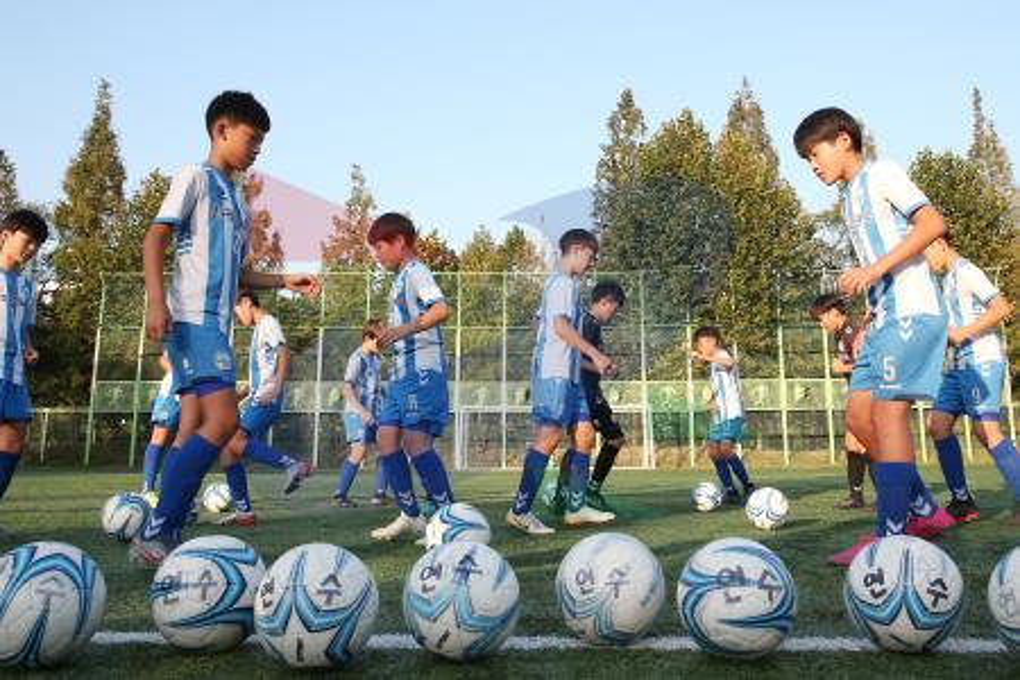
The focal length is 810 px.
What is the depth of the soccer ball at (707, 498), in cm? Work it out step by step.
Endpoints: (691, 495), (723, 495)
Actual span ≈ 30.5 cm
Apparent span = 723 - 691 = 32 px
Depth = focal length × actual span / apparent span = 810 × 30.5 / 32 = 772.0 cm
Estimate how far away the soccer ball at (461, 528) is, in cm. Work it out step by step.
Endpoints: (424, 531), (490, 526)
Actual span ≈ 38.6 cm
Apparent span = √((490 - 424)² + (531 - 526)²) = 66 px
Depth = focal length × actual span / apparent span = 810 × 38.6 / 66 = 473.7 cm
